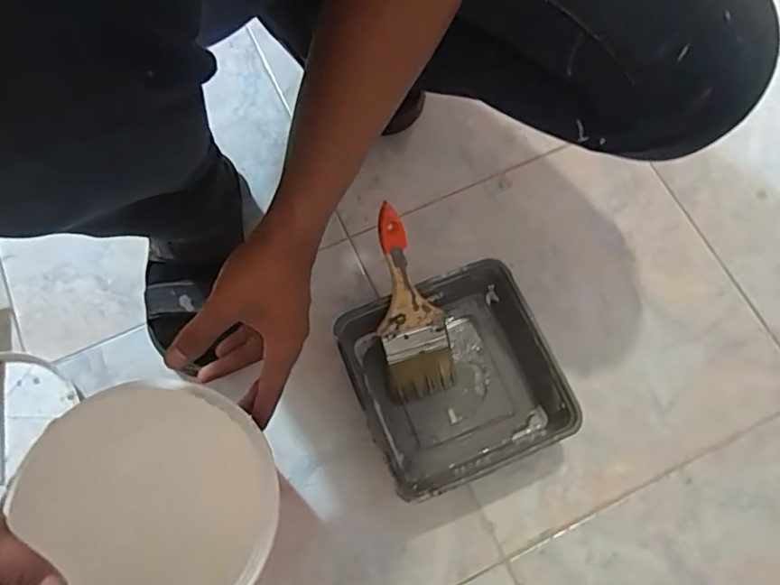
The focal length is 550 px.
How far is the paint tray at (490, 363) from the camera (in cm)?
58.0
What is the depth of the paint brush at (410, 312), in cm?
56.9
